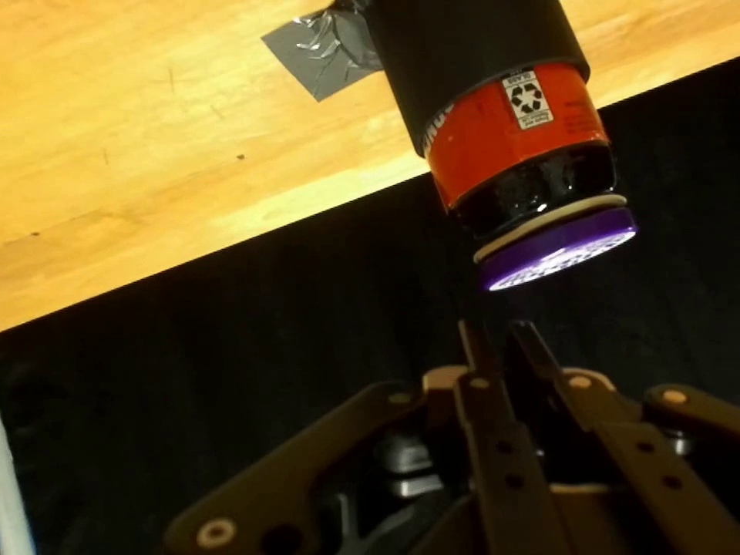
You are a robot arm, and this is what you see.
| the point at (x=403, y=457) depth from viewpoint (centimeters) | 11.7 |
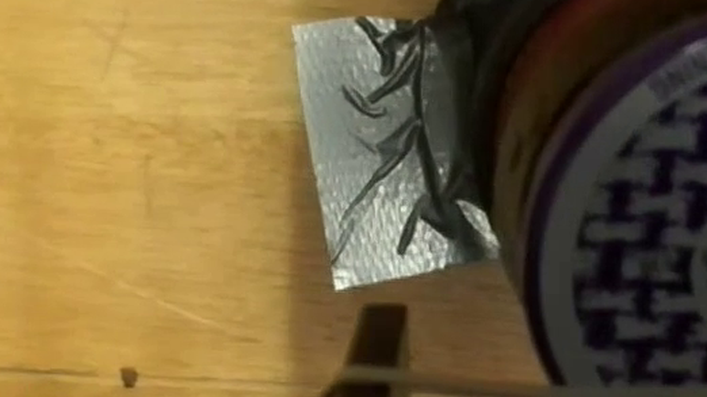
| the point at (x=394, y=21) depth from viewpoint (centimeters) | 24.7 |
